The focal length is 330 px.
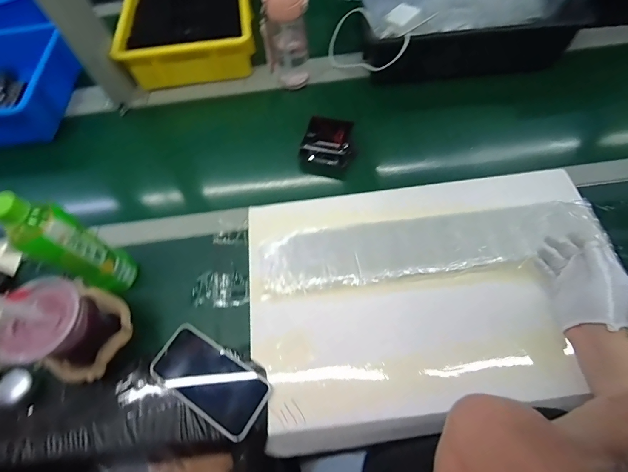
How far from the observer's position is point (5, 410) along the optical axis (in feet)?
1.41

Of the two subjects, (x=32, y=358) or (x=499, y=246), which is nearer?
(x=32, y=358)

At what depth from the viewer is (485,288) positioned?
1.609 ft

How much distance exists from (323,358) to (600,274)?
0.35 metres

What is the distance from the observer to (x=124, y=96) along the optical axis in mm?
672

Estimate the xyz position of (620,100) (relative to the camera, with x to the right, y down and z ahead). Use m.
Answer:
(0.641, -0.283, 0.698)

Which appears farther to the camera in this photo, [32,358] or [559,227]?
[559,227]

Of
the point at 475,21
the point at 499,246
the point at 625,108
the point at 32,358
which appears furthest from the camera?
the point at 625,108

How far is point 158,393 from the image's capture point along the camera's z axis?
442 mm

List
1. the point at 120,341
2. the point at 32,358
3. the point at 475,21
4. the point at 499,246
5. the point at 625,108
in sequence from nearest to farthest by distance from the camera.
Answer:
the point at 32,358, the point at 120,341, the point at 499,246, the point at 475,21, the point at 625,108

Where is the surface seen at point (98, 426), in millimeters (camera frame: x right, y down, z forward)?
(-275, 243, 427)

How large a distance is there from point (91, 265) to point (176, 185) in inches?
19.35

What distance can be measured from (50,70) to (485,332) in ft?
3.04

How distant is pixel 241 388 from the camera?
43.1 centimetres

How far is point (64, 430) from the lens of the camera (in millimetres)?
428

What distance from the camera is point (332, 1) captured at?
0.72m

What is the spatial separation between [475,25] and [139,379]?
811 millimetres

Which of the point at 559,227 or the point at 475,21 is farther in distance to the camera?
the point at 475,21

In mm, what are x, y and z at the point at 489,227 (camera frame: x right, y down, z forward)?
(263, -12, 499)

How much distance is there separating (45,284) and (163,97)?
1.557 ft

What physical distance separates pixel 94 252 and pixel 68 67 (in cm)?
51.9

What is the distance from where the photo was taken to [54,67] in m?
0.67

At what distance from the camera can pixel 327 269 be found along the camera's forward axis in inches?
19.46
